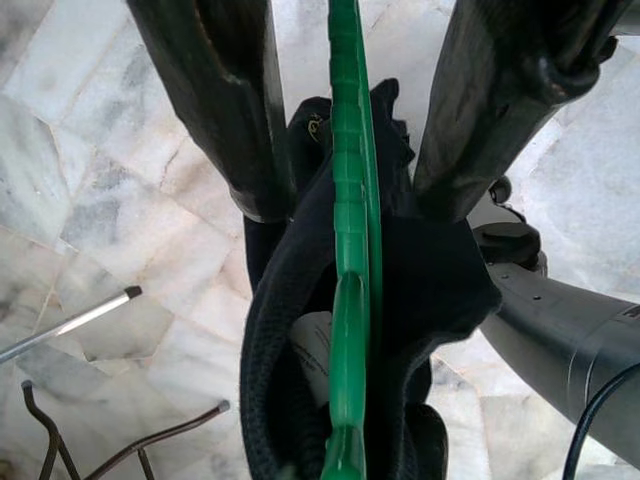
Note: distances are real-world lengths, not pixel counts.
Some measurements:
<question>Distance from pixel (616, 138) to pixel (61, 399)?</question>
<answer>152.9 centimetres</answer>
<question>Distance from pixel (342, 34) to pixel (425, 167)?</question>
<answer>3.6 centimetres</answer>
<question>Distance from pixel (539, 379) to pixel (350, 387)?</question>
<answer>26.0 centimetres</answer>
